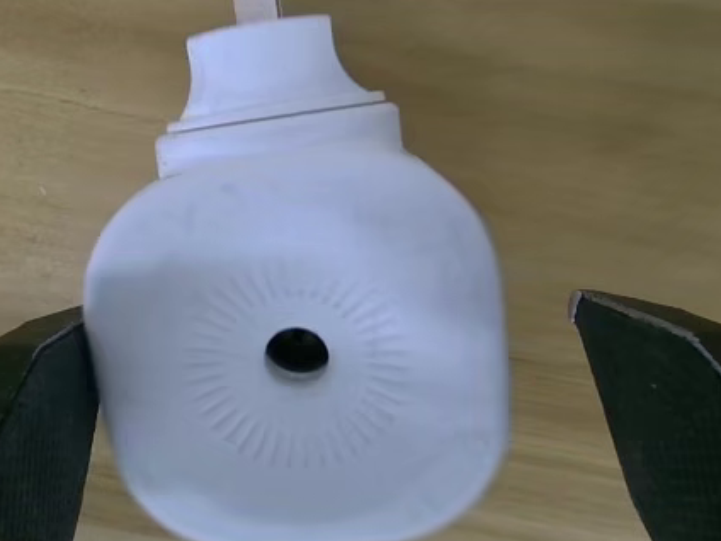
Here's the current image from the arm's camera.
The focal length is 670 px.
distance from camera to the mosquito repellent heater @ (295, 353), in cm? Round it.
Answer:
9 centimetres or so.
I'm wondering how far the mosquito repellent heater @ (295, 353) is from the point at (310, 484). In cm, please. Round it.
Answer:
roughly 2 centimetres
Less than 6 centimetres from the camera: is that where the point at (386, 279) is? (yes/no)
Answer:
No.
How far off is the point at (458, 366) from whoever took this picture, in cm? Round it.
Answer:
I'd say 9 centimetres.
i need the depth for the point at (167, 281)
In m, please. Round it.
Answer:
About 0.08 metres.
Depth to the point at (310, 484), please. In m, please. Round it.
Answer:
0.09 metres.
